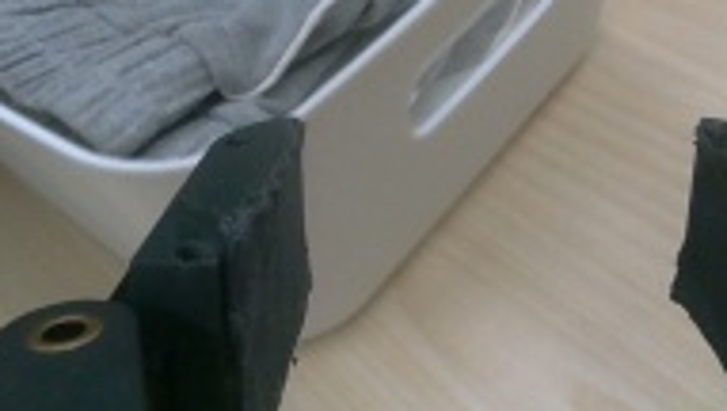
[INFO] far object point <165, 85> vs point <249, 352>: Point <165, 85>.
[INFO] depth to point <591, 127>: 27 centimetres.
[INFO] point <629, 268> distance from lens: 24 centimetres.
[INFO] range to point <28, 245>: 28 centimetres.
